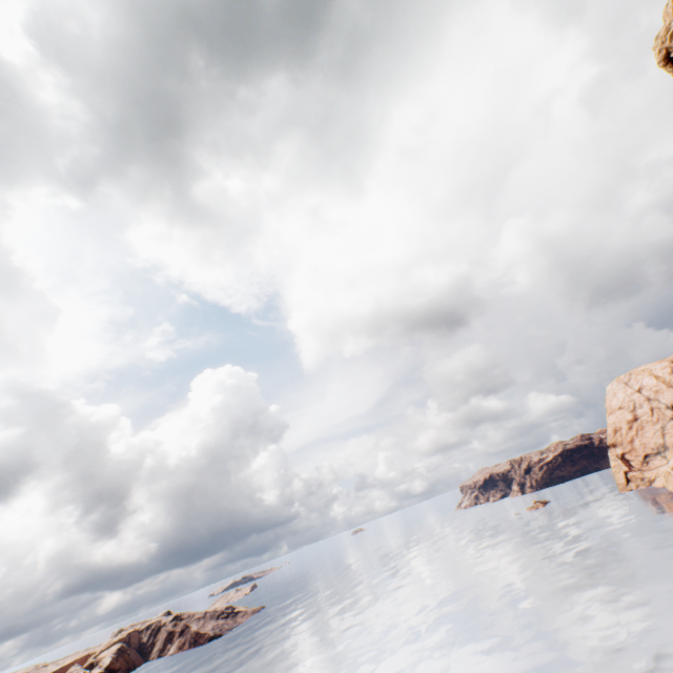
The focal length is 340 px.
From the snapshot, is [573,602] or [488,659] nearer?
[488,659]

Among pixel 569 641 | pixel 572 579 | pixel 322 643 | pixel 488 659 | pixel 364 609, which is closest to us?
pixel 569 641

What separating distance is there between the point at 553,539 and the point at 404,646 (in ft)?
141

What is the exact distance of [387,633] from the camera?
56438 mm

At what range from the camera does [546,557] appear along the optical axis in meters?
63.1

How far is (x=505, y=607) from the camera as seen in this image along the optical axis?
49.4 m

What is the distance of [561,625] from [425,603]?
31137mm

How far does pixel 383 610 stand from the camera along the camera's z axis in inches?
2717

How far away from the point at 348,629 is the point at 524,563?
36.4 meters

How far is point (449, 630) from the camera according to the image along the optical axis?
1927 inches

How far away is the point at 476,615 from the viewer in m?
50.2

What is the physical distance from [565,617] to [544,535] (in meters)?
44.3

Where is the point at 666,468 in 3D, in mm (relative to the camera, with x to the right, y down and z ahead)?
(74640, 29880, 76188)

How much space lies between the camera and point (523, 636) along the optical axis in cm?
3994

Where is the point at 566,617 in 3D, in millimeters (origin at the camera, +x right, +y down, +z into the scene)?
(27633, 33829, 40469)

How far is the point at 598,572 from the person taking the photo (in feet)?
161

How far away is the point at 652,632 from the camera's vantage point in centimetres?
3231

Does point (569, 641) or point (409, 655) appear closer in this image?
point (569, 641)

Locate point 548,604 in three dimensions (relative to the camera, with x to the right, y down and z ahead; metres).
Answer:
(28.59, 36.11, 45.41)

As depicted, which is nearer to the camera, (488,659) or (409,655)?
(488,659)

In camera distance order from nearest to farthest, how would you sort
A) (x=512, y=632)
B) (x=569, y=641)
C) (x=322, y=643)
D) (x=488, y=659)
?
(x=569, y=641)
(x=488, y=659)
(x=512, y=632)
(x=322, y=643)

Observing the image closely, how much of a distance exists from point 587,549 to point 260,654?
68195mm

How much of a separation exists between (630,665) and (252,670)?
6372 centimetres
